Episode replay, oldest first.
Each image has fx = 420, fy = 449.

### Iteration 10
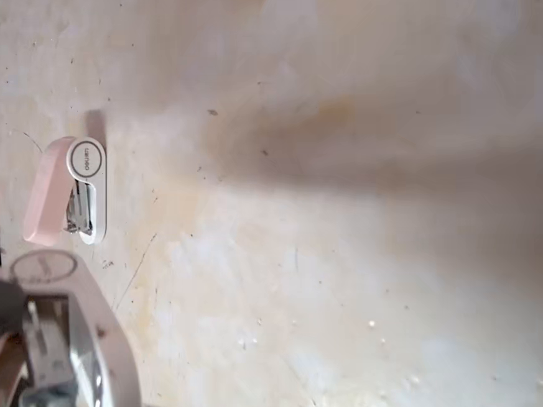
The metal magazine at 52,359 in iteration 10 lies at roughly 9.2 cm from the camera.
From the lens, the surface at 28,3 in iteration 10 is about 31.5 cm away.

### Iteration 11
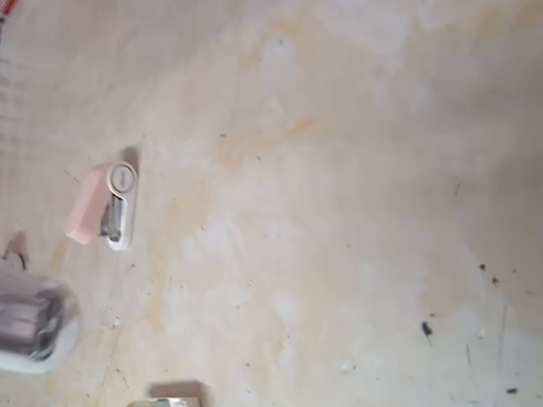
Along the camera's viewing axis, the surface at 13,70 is 61.3 cm out.
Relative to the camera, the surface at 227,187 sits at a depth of 25.3 cm.

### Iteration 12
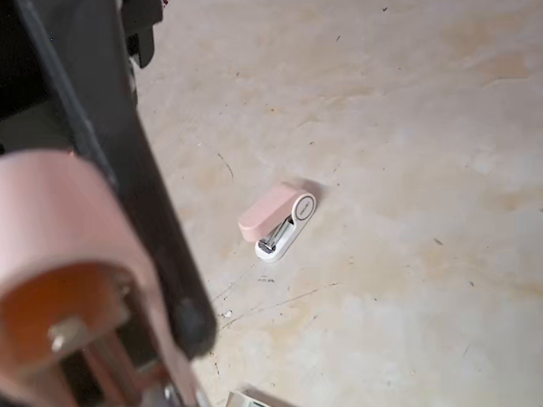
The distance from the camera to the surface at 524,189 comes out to 31.8 cm.
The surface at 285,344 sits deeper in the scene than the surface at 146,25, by 22.5 cm.
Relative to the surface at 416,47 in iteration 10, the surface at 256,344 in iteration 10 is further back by 4.6 cm.
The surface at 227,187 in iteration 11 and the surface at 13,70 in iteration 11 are 56.9 cm apart.
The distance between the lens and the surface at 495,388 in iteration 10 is 12.6 cm.
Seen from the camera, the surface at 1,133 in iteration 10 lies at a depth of 38.8 cm.
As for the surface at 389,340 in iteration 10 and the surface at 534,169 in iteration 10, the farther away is the surface at 389,340 in iteration 10.
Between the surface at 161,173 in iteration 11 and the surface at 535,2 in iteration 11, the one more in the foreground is the surface at 535,2 in iteration 11.
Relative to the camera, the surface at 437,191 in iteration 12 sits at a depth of 34.5 cm.
